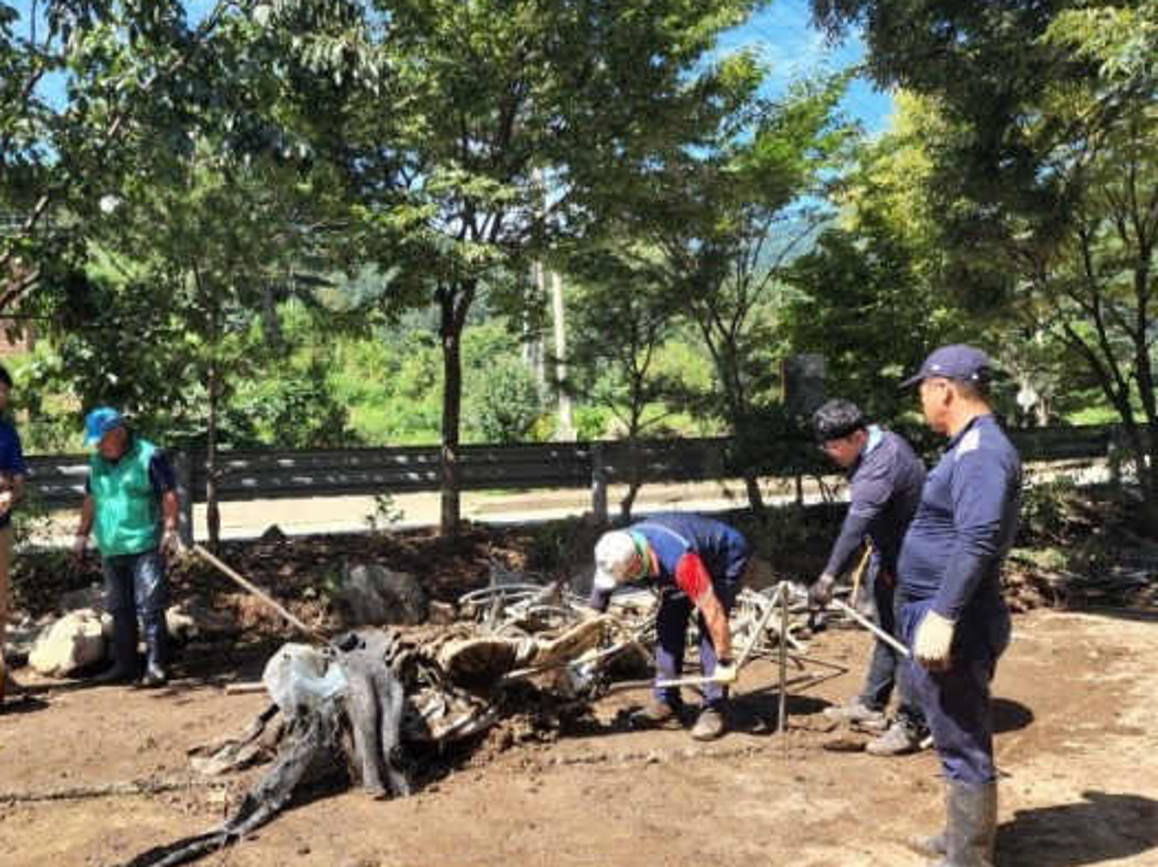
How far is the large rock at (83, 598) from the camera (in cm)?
724.6
